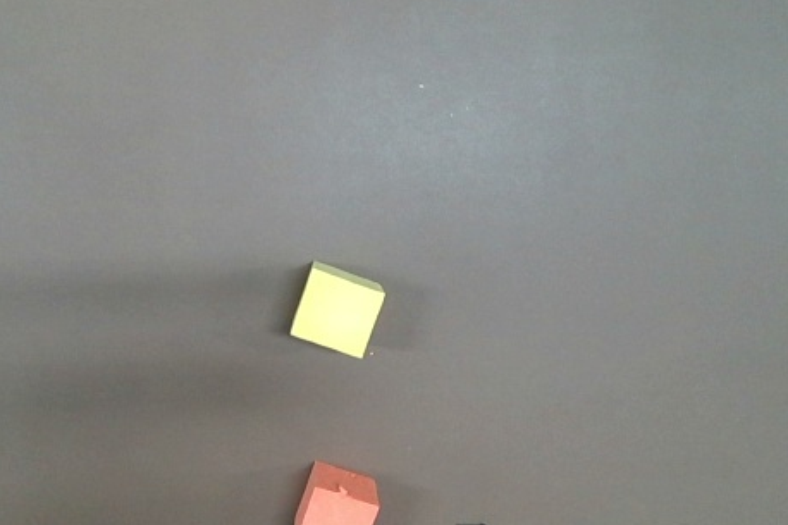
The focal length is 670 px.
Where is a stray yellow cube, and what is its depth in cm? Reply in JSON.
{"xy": [341, 303], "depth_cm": 54.3}
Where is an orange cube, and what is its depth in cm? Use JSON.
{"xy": [338, 513], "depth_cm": 57.2}
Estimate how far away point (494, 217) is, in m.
0.586
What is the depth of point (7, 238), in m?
0.601
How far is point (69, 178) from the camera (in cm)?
59.1
